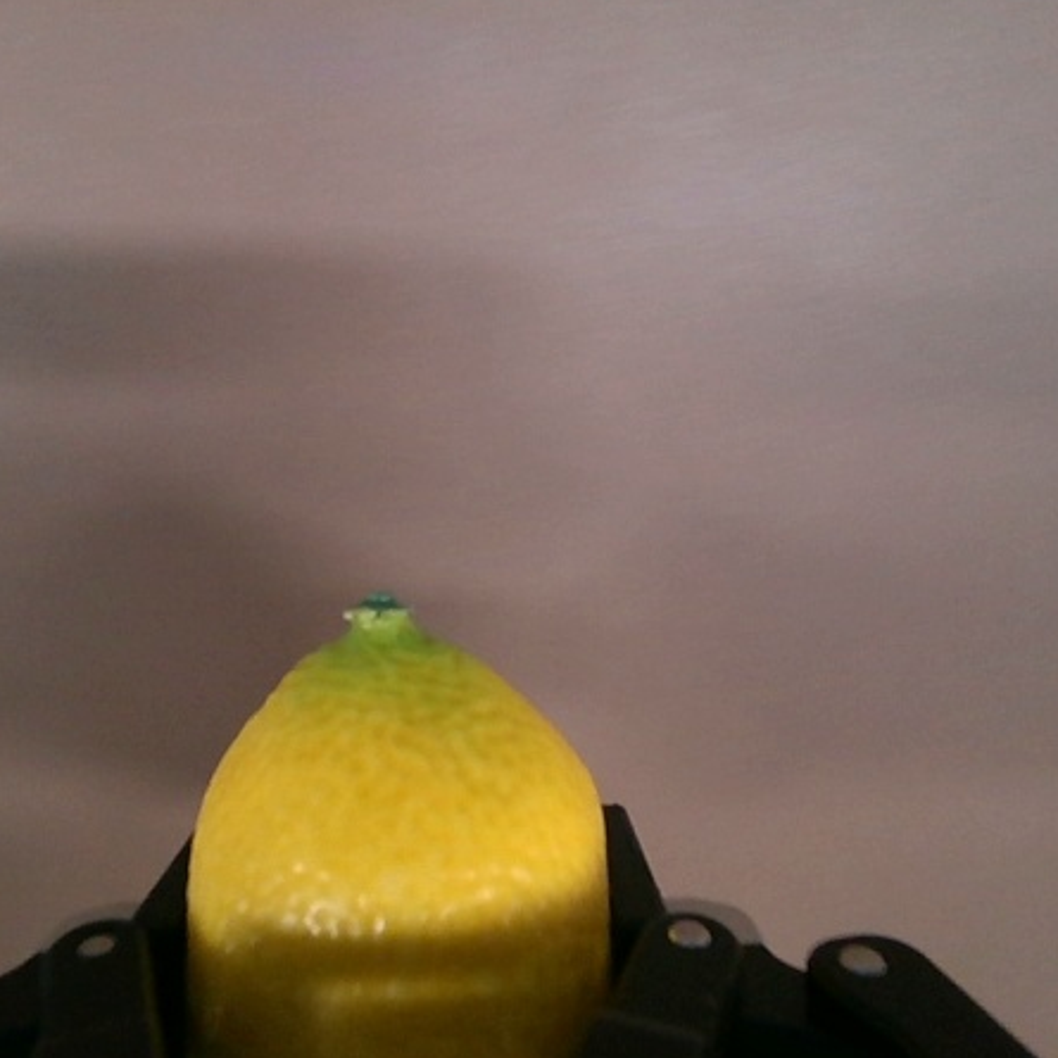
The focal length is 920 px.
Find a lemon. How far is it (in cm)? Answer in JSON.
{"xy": [402, 916], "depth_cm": 10.1}
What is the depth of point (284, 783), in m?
0.11
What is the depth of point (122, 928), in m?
0.12
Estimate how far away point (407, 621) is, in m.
0.14
